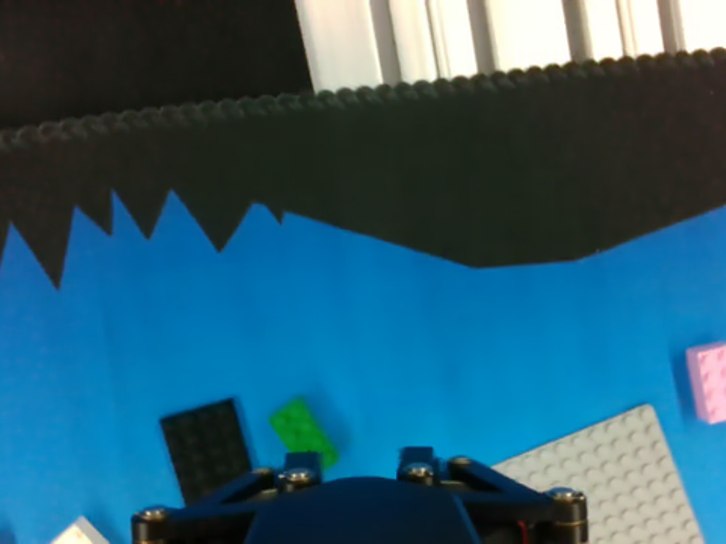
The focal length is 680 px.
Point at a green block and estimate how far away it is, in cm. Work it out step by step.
Location: (301, 432)
Endpoints: (290, 448), (320, 428)
Size in the image = √((320 - 290)² + (448 - 428)²) = 36 px
True size ≈ 1.5 cm
Depth = focal length × true size / size in the image = 680 × 1.5 / 36 = 28.3 cm
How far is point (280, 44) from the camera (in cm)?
28.8
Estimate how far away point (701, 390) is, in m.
0.298
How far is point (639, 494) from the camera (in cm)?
30.5
